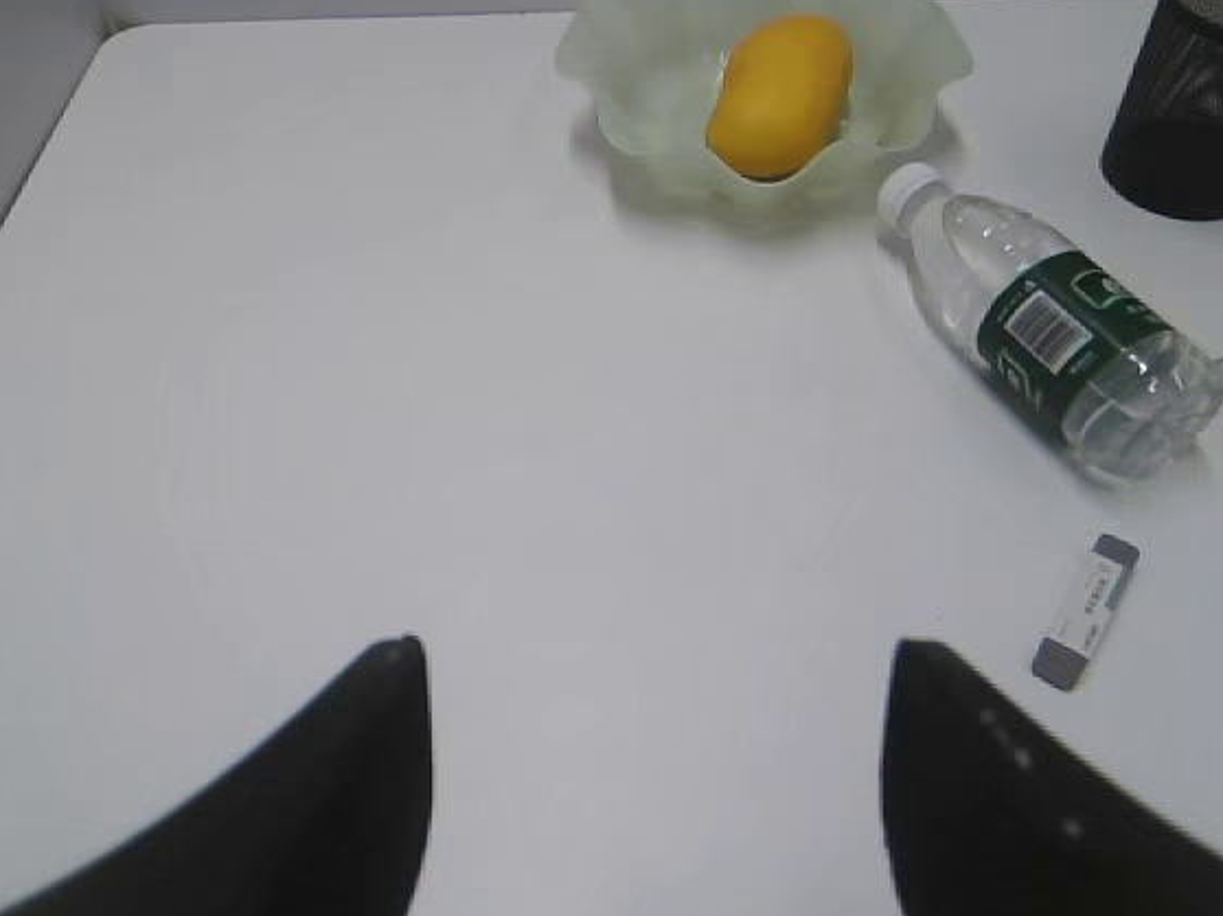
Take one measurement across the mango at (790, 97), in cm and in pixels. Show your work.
True size ≈ 6.5 cm
Edge pixels: (723, 77), (843, 114)
Size in pixels = √((843 − 723)² + (114 − 77)²) = 126 px
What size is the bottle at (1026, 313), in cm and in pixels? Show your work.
True size ≈ 17.7 cm
Edge pixels: (880, 191), (1187, 447)
Size in pixels = √((1187 − 880)² + (447 − 191)²) = 400 px
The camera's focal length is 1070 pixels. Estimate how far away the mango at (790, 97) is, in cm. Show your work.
Distance from the camera = focal length × true size / size in pixels = 1070 × 6.5 / 126 = 55.2 cm
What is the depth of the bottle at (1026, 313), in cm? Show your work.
Distance from the camera = focal length × true size / size in pixels = 1070 × 17.7 / 400 = 47.3 cm
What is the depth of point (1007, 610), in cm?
40.0
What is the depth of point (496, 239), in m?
0.543
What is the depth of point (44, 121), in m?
0.607
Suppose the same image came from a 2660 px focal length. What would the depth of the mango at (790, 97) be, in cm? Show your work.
Distance from the camera = focal length × true size / size in pixels = 2660 × 6.5 / 126 = 137.2 cm
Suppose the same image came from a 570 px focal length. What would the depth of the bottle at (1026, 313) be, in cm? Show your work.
Distance from the camera = focal length × true size / size in pixels = 570 × 17.7 / 400 = 25.2 cm
